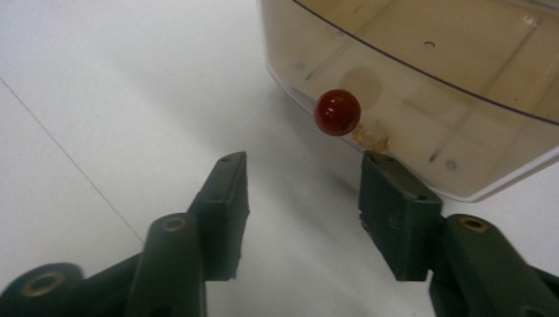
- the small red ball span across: 1.7 cm
